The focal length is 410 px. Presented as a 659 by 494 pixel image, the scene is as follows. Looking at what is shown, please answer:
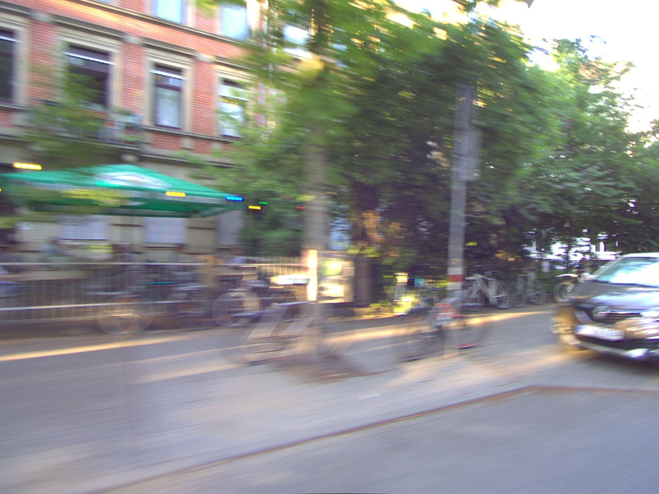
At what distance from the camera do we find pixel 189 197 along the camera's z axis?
838 cm

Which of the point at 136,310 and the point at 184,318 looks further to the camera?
the point at 136,310

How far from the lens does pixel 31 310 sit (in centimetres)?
747

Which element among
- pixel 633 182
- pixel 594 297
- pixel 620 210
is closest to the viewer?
pixel 594 297

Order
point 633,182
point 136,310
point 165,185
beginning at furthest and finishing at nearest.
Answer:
point 633,182 → point 165,185 → point 136,310

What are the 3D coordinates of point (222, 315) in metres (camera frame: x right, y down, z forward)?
(-1.90, 1.16, 7.26)

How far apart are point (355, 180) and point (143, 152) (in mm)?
7737

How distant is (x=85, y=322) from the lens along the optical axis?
250 inches

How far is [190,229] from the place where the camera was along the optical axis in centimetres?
1378

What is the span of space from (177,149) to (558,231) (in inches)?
472

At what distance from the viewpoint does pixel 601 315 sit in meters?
5.25

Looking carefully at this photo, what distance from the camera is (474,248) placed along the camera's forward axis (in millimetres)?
13365

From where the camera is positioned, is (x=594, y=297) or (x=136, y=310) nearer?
(x=594, y=297)

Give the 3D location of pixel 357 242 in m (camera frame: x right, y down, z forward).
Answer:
(0.66, -0.11, 9.53)

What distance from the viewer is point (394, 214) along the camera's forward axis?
8.62m

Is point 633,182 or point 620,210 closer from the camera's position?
point 633,182

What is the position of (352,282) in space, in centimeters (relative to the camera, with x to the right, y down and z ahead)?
(51, 73, 881)

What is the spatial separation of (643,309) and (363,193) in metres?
5.37

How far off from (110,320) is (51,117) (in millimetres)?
2990

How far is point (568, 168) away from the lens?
1108 cm

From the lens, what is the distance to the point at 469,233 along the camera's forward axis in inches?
443

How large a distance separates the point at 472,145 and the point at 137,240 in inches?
435

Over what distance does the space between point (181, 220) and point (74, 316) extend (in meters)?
7.77
